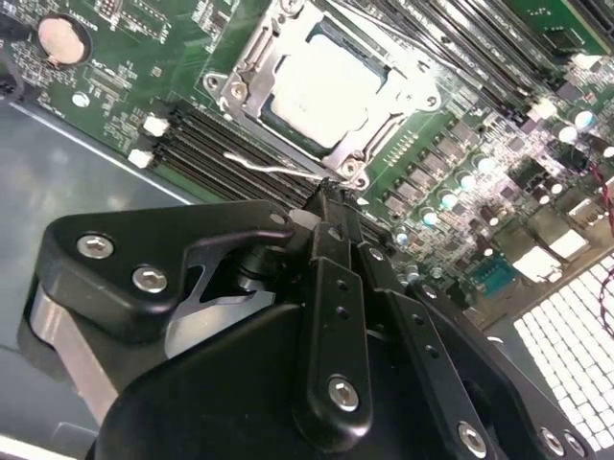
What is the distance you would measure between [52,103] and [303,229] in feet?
0.53

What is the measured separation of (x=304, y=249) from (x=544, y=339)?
0.536 ft

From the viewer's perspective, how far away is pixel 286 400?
2.55 inches

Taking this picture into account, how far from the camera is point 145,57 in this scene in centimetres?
18.1

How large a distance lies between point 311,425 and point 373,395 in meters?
0.02

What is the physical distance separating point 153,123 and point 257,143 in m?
0.05

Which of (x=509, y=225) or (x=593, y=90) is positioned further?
(x=509, y=225)

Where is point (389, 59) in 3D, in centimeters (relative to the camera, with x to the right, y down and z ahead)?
(4.0, -7.9, 17.7)

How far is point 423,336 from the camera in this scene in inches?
3.42

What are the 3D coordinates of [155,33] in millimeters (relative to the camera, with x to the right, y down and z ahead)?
(-70, -91, 176)

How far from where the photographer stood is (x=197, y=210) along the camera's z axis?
9.6 centimetres

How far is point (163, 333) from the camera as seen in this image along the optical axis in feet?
0.24

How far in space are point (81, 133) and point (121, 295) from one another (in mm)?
174

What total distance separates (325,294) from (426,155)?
5.51 inches

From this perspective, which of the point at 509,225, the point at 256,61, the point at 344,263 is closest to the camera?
the point at 344,263

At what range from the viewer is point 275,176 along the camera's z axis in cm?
21.2

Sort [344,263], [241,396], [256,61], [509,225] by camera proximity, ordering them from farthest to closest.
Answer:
[509,225] > [256,61] > [344,263] > [241,396]

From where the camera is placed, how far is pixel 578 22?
143 millimetres

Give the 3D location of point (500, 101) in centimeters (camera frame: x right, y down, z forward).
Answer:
(9.6, -6.3, 18.6)

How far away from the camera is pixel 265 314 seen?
82 millimetres

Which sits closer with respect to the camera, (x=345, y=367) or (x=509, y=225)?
(x=345, y=367)

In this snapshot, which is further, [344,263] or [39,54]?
[39,54]

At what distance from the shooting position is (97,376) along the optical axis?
0.208ft
